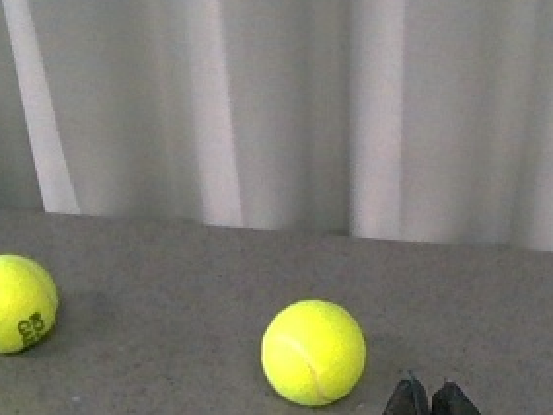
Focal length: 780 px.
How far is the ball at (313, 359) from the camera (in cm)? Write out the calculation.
Real size ~ 6.7 cm
Edges: (313, 301), (313, 406)
Size in the image = 406 - 301 = 105 px
Depth = focal length * real size / size in the image = 780 * 6.7 / 105 = 49.8 cm
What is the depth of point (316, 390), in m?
0.49
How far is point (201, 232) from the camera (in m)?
0.72
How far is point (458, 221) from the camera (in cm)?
71.5
